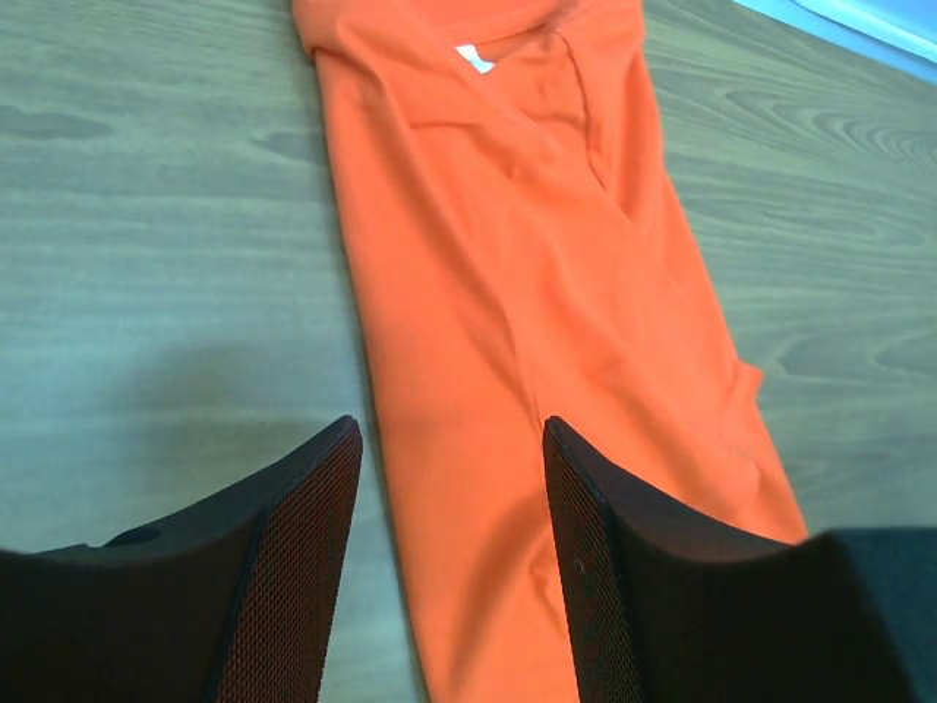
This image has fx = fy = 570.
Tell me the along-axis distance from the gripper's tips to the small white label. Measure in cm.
19.4 cm.

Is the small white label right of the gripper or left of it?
Right.

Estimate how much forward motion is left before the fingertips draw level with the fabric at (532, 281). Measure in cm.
11.9 cm.

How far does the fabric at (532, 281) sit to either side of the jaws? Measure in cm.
Right: 3.4 cm.

